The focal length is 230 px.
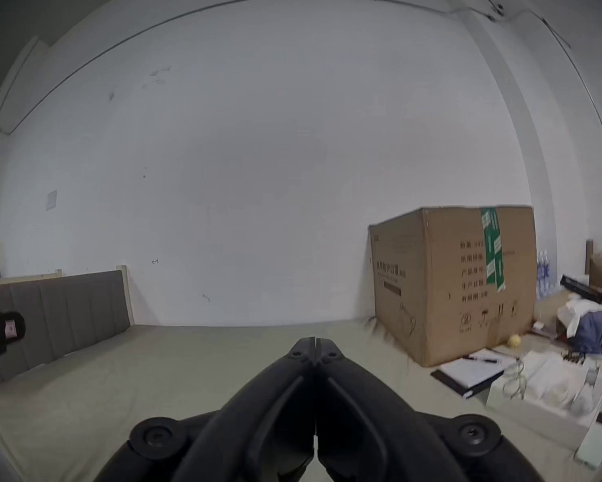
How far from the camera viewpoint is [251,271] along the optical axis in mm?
1202

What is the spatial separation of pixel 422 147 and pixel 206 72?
154.9cm

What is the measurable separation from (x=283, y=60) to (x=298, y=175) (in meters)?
0.878

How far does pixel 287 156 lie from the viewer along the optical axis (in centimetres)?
122.0

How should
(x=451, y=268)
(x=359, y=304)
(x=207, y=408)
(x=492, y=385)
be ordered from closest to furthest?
(x=492, y=385) → (x=207, y=408) → (x=451, y=268) → (x=359, y=304)

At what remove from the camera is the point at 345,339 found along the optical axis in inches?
35.11

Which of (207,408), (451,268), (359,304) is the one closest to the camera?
(207,408)

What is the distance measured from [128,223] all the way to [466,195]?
218.7 cm

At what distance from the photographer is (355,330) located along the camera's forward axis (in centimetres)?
98.0

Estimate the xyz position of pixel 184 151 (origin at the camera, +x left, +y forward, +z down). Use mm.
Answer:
(723, 1232, -550)

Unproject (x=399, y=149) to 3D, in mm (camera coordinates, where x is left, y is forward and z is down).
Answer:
(-580, 1209, -546)

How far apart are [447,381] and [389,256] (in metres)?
0.542

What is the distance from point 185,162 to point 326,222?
0.922m

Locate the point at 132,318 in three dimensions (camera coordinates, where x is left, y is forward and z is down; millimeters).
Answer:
(1107, 1181, 495)

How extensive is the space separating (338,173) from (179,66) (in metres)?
1.494

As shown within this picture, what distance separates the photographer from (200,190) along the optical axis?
1.221m

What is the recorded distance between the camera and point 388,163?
1.208 meters

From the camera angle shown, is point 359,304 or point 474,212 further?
point 359,304

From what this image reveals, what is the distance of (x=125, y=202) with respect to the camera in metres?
1.226

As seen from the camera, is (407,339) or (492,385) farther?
(407,339)

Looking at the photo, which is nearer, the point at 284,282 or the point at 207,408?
the point at 207,408

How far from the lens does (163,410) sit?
0.423 m

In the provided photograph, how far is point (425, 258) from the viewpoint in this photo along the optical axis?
587 mm
